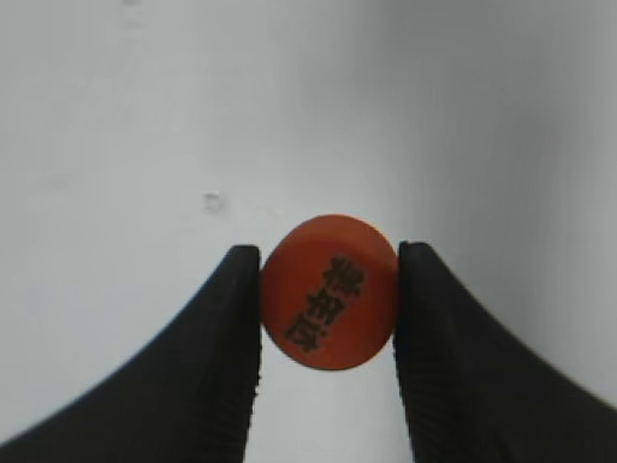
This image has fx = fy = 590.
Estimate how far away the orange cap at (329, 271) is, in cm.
11.6
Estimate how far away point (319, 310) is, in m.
0.114
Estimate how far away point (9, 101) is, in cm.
23.4
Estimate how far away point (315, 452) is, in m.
0.248
